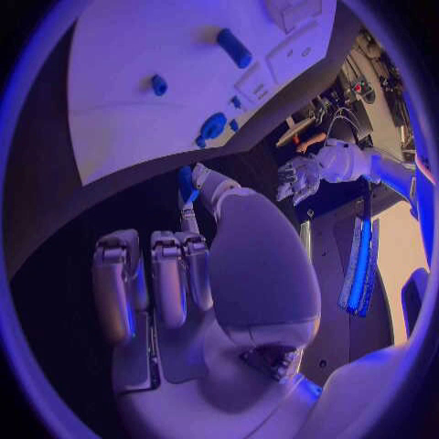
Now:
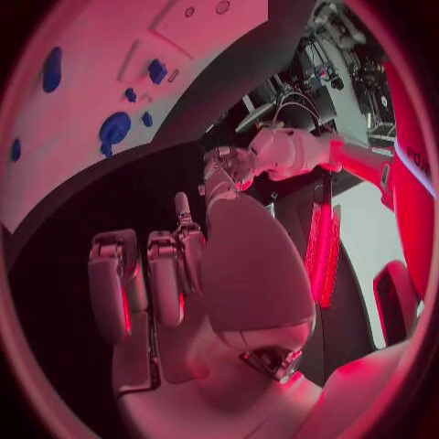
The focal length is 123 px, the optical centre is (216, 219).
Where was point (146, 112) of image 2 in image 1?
[234, 119]
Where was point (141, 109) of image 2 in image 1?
[234, 115]
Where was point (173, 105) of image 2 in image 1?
[251, 117]
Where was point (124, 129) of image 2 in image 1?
[221, 129]
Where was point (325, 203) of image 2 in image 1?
[365, 217]
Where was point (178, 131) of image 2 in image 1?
[242, 140]
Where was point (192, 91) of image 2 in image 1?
[266, 109]
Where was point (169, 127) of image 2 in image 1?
[239, 136]
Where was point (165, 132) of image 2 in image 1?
[234, 139]
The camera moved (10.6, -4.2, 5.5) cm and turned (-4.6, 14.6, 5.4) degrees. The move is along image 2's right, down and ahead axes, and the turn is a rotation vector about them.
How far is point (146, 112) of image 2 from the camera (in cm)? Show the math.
In image 1: (234, 119)
Lens distortion: too large to triangulate
Estimated depth ~ 19.5 cm
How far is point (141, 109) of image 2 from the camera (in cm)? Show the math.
In image 1: (234, 115)
Lens distortion: too large to triangulate
Estimated depth ~ 17.5 cm
